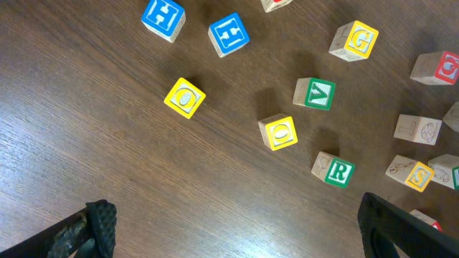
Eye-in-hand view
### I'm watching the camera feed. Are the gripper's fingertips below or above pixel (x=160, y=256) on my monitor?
above

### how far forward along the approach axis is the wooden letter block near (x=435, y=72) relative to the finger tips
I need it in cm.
19.2 cm

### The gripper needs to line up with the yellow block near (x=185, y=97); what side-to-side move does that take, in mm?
left by 42 mm

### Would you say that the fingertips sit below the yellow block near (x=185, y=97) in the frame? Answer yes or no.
yes

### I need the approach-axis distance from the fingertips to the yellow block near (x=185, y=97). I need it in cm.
14.8 cm

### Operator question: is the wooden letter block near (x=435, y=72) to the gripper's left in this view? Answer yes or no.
no

